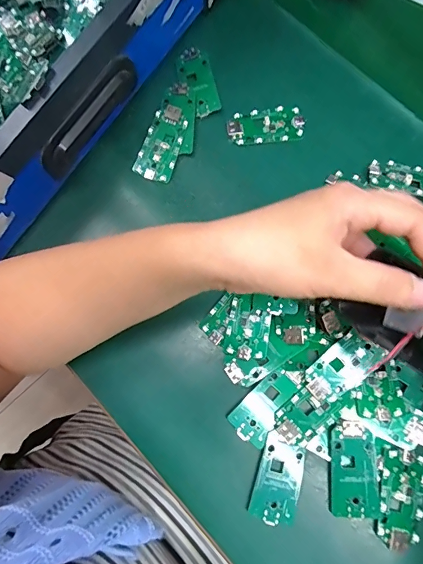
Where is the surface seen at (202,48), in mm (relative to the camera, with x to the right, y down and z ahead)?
(-8, -206, 353)

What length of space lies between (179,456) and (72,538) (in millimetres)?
125

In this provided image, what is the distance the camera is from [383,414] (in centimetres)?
27.8

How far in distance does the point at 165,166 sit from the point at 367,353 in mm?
216

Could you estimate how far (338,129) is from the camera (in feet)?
1.11

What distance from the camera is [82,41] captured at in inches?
10.31

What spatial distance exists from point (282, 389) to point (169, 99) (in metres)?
0.26

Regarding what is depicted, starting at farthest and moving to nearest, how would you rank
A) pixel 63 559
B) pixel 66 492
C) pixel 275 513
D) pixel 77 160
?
pixel 77 160, pixel 275 513, pixel 66 492, pixel 63 559

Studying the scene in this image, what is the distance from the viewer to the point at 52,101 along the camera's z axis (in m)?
0.27

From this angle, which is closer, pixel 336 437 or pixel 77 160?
pixel 336 437

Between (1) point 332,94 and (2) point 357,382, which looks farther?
(1) point 332,94

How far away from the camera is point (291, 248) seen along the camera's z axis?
191 mm

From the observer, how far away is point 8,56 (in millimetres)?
313

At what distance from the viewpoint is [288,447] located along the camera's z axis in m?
0.28

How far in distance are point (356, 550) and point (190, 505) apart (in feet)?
0.40

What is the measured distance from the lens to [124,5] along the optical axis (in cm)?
27.2

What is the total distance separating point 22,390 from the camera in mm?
1012

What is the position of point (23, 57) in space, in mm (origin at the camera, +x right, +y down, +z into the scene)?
(-142, -170, 302)

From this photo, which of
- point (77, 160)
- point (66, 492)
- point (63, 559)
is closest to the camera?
point (63, 559)

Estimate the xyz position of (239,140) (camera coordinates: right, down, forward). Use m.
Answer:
(0.024, -0.120, 0.338)

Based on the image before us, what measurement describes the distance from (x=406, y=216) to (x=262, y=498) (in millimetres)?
207

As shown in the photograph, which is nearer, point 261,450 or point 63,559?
point 63,559

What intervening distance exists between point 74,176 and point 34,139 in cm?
6.2
